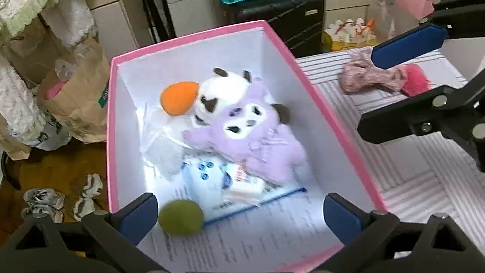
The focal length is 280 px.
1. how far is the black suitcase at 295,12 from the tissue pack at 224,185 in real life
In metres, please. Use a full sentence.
The vector from the tissue pack to the black suitcase has a length of 0.765 m.
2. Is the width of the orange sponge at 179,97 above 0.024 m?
Yes.
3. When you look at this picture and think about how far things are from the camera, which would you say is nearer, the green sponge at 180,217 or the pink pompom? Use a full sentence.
Out of the green sponge at 180,217 and the pink pompom, closest to the camera is the green sponge.
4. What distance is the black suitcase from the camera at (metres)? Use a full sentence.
The image puts the black suitcase at a depth of 0.863 m.
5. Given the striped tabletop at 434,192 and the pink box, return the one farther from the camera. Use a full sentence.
For the striped tabletop versus the pink box, the deeper object is the striped tabletop.
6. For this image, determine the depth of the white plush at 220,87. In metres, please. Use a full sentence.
The distance from the camera to the white plush at 220,87 comes out to 0.323 m.
